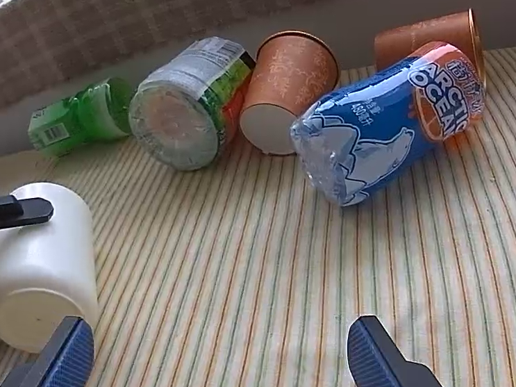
**Question:** If the photo were flipped upside down, which of the green-labelled jar or the cup would end up nearer the top edge?
A) the cup
B) the green-labelled jar
**Answer:** A)

**Question:** If x-coordinates increased from the right edge toward the left edge, would the green-labelled jar have a lower x-coordinate than the green bottle at (x=76, y=123)?
A) yes
B) no
**Answer:** A)

**Question:** Which of the two gets the smaller horizontal pixel coordinate, the green-labelled jar or the green bottle at (x=76, y=123)?
A) the green bottle
B) the green-labelled jar
**Answer:** A)

**Question:** In a per-half count of items, which half's total, right or left, does the cup not add to?
A) right
B) left
**Answer:** A)

**Question:** If this were one lens of a stereo pair, which would show the larger disparity between left and right images: the cup or the green bottle at (x=76, y=123)?
A) the green bottle
B) the cup
**Answer:** B)

**Question:** If a second camera were placed far out along the first camera's view direction, facing back at it, which object would it see as closer, the cup or the green bottle at (x=76, y=123)?
A) the green bottle
B) the cup
**Answer:** A)

